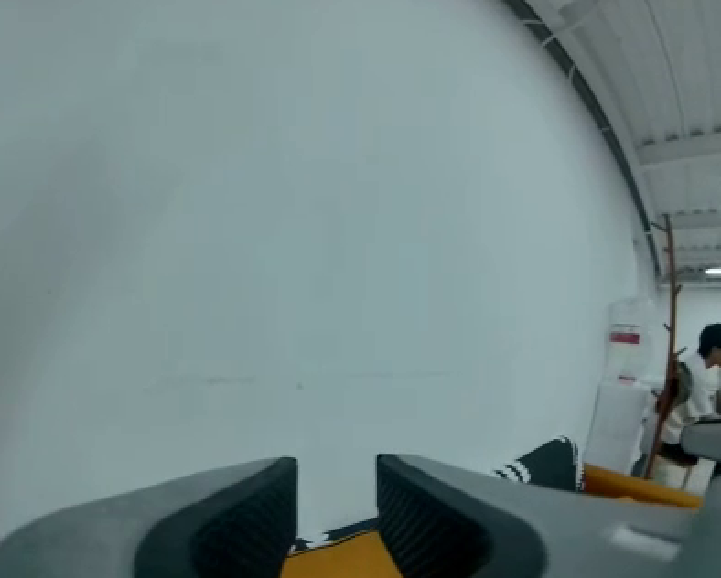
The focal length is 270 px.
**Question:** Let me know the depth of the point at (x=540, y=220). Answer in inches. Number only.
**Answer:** 32.5

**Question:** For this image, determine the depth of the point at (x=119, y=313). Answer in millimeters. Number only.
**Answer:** 261

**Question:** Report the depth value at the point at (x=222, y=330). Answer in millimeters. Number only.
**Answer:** 326

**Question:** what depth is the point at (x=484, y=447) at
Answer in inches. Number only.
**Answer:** 23.9

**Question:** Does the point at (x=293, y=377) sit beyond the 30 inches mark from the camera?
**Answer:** no

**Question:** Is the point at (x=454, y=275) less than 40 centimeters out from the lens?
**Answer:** no

